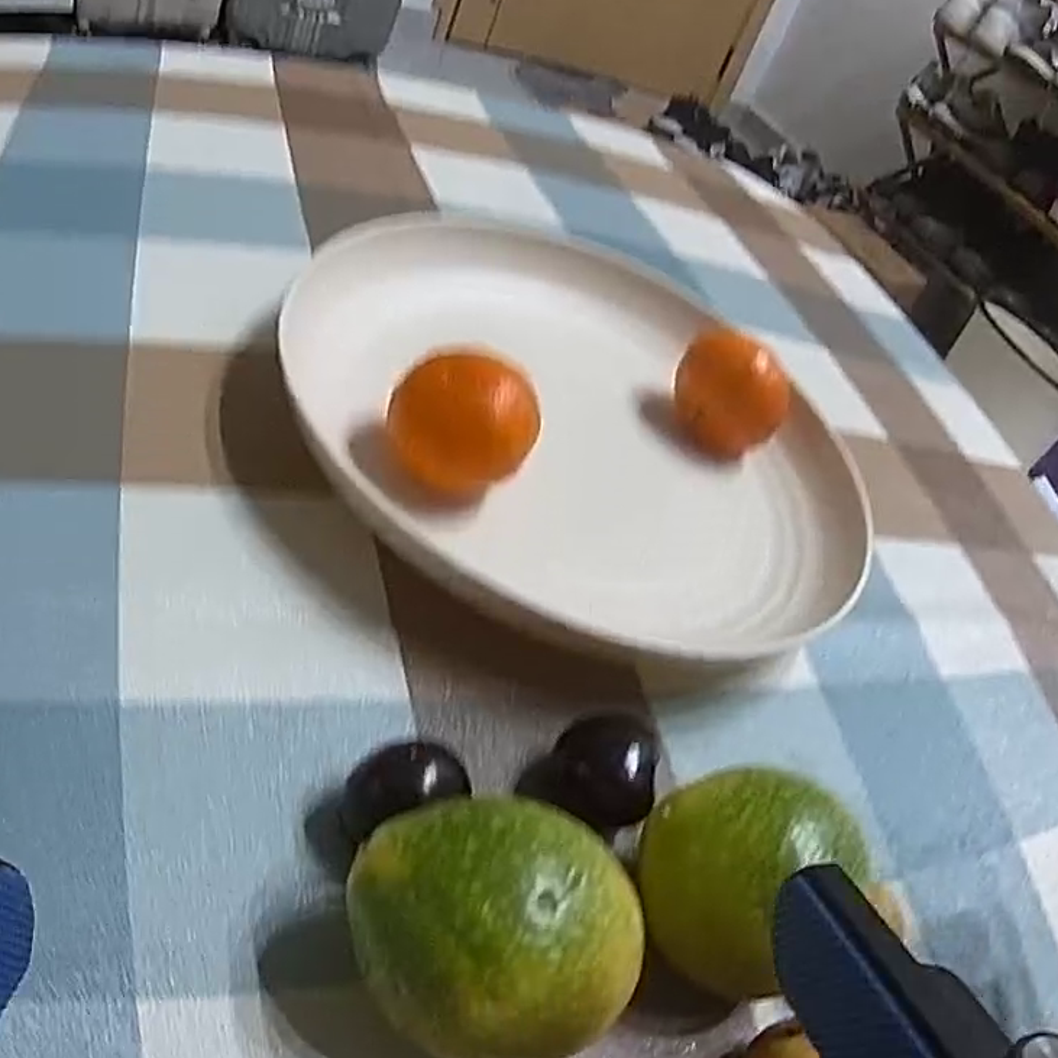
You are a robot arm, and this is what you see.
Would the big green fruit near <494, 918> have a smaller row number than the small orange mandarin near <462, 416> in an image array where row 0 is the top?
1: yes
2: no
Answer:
2
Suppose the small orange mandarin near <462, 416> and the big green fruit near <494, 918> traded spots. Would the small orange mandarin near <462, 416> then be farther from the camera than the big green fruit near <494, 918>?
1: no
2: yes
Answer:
1
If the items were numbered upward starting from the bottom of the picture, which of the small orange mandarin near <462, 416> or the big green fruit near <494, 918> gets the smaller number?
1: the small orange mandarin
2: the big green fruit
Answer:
2
